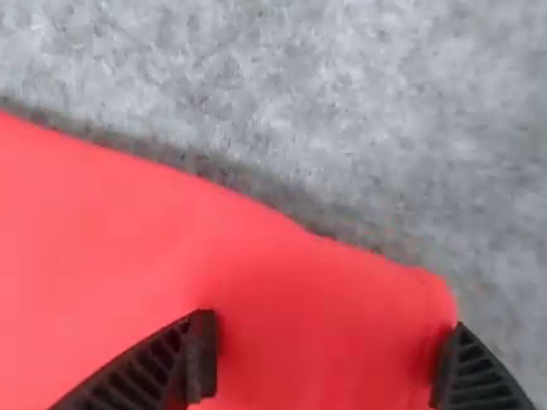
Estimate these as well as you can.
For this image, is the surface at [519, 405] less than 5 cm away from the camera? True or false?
False.
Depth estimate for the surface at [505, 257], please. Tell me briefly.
Depth: 14.5 cm.
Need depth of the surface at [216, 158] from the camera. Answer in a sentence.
The camera is 13.3 cm from the surface at [216, 158].
